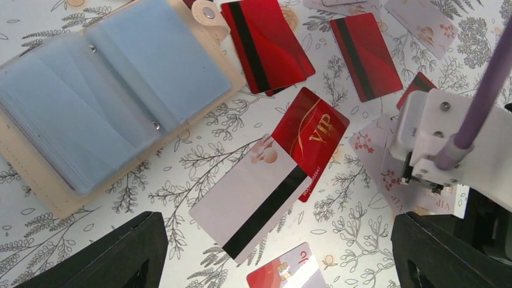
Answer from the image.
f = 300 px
How distant is the red black-striped card at (357,31) from the gripper fingertips? Roughly is fine. Tell me briefly.
Answer:
0.25m away.
With respect to the gripper, is the red chip card at (420,84) located on the left or on the right? Tell me briefly.
Answer:
Right, as far as I can tell.
Give the depth of the red chip card at (420,84) relative to the camera. Roughly is fine. Answer in a sentence.
Answer:
Its depth is about 0.31m.
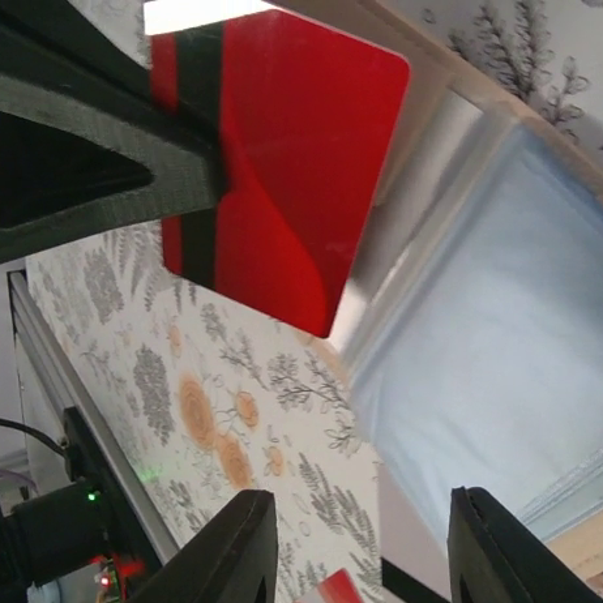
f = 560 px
How distant is the red VIP card at (293,88) from the gripper fingertips? Roughly is fine. Tell me briefly.
Answer:
0.08m away.
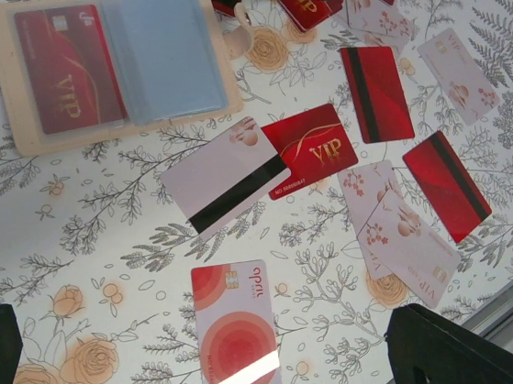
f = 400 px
How distant is the pale VIP card at (472,95) from the gripper fingertips? Roughly is fine. Tell me briefly.
Answer:
0.39m away.
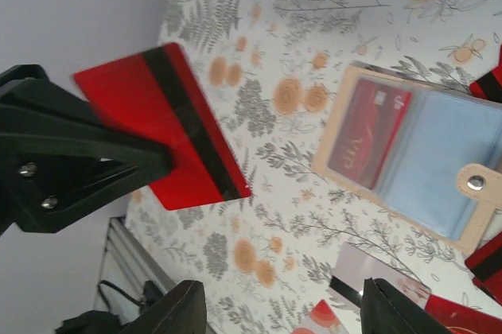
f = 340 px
How distant is the red VIP card at (379,102) from the gripper fingertips? Roughly is fine. Tell me briefly.
Answer:
0.23m away.
